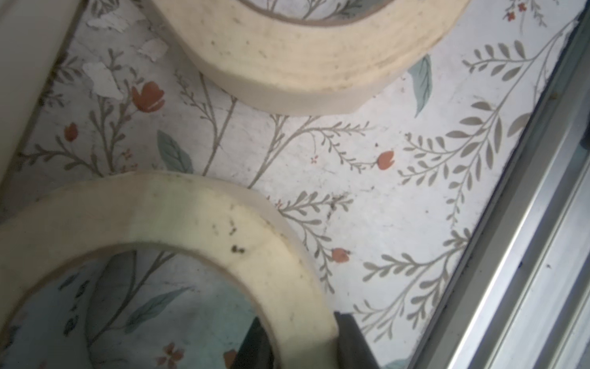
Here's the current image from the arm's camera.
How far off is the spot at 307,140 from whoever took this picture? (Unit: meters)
0.116 meters.
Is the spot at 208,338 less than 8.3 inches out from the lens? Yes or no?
Yes.
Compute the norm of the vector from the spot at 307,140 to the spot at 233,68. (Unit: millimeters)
45 millimeters.
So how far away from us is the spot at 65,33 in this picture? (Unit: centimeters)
9.9 centimeters.
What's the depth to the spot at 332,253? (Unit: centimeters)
11.8 centimeters.
